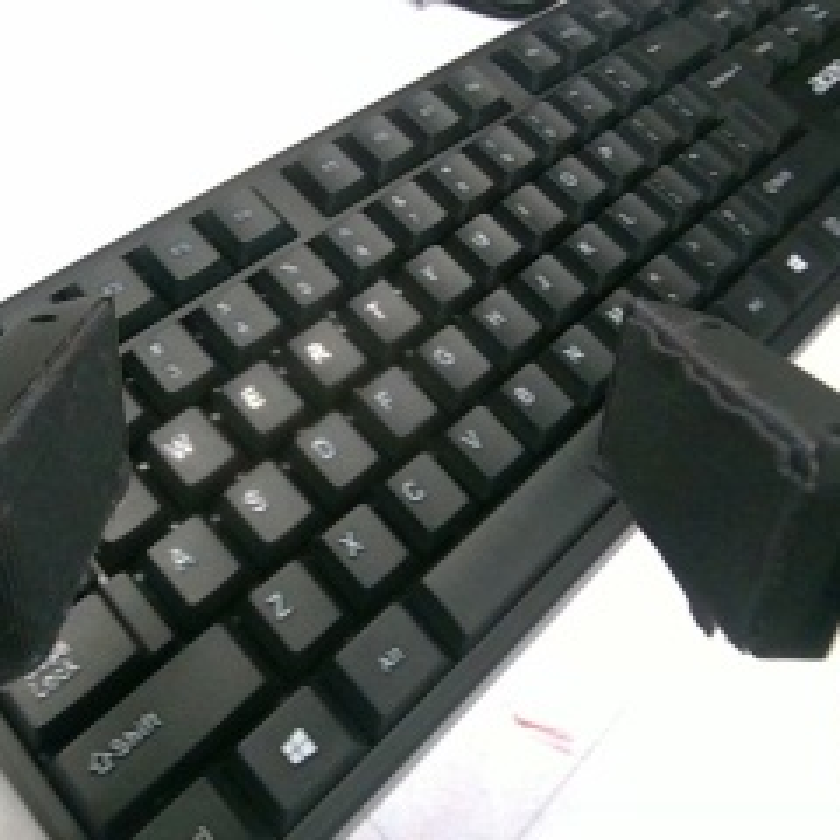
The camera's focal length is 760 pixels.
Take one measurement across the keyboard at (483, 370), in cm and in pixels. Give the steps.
Real size: about 12.9 cm
Opposite edges: (348, 121), (590, 567)
Apparent size = sqrt((590 - 348)^2 + (567 - 121)^2) = 507 px
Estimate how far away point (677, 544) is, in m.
0.096
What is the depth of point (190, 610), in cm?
14.3
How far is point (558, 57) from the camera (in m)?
0.229
